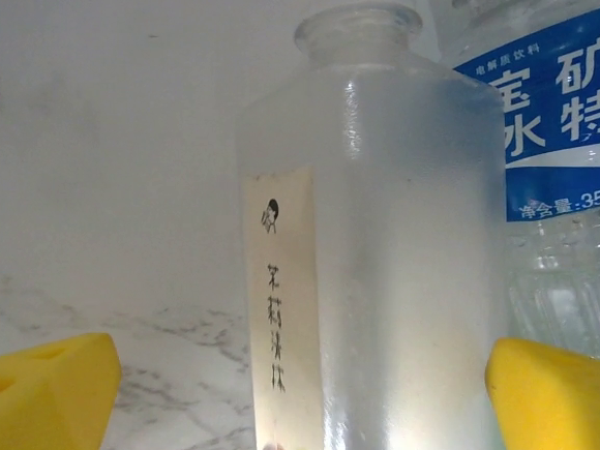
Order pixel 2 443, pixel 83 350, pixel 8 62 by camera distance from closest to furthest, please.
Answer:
pixel 2 443 → pixel 83 350 → pixel 8 62

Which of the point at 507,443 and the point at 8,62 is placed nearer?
the point at 507,443

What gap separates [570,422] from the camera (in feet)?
0.217

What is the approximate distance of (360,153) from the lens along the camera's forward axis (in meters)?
0.081

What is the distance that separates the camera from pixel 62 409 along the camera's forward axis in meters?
0.075

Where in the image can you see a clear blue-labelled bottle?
(557, 140)

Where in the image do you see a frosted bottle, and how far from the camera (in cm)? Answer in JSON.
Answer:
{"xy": [382, 241], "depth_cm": 8.3}

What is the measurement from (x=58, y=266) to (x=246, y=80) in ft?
0.258

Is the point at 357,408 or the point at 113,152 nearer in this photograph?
the point at 357,408

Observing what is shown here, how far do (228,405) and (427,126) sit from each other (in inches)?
4.03

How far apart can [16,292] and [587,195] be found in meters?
0.150

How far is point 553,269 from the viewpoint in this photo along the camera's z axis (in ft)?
0.357

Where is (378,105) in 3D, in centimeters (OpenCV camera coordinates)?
(1.6, -2.4, 8.2)

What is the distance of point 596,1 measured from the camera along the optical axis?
0.093 metres

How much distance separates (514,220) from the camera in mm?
106

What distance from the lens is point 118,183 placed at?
11.7 centimetres

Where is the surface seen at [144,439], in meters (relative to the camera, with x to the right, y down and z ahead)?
(-0.047, 0.065, 0.121)

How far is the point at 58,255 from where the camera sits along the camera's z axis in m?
0.113

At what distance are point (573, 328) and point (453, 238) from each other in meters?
0.056
